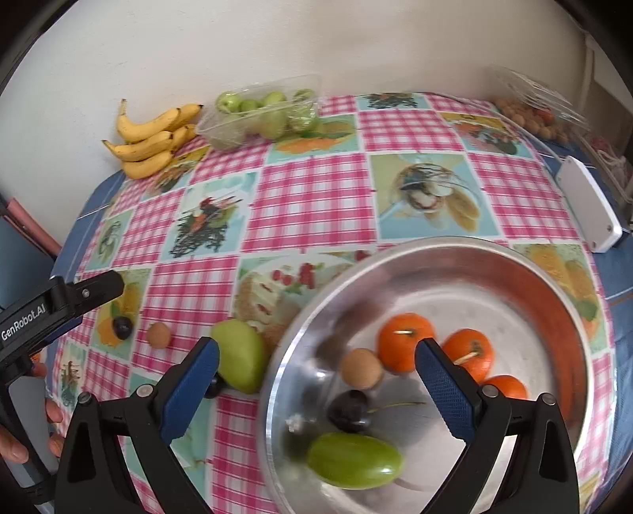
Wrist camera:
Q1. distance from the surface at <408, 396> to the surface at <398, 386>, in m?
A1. 0.010 m

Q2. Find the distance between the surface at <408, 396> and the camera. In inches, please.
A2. 5.3 in

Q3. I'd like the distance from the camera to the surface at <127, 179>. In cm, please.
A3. 42.0 cm

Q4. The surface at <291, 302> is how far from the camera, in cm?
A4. 18.5 cm

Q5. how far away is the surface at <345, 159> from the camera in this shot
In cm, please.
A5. 24.8 cm

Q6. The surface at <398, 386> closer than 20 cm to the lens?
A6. yes

